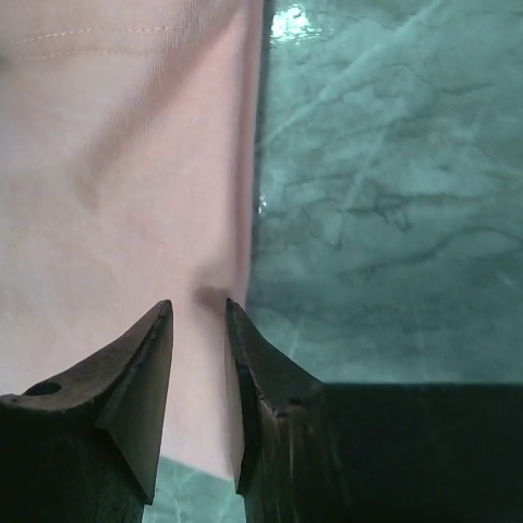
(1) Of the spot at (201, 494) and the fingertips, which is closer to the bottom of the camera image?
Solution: the spot at (201, 494)
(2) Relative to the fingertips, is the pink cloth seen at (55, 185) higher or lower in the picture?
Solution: higher
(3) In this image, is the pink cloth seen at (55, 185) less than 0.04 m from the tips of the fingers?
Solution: no
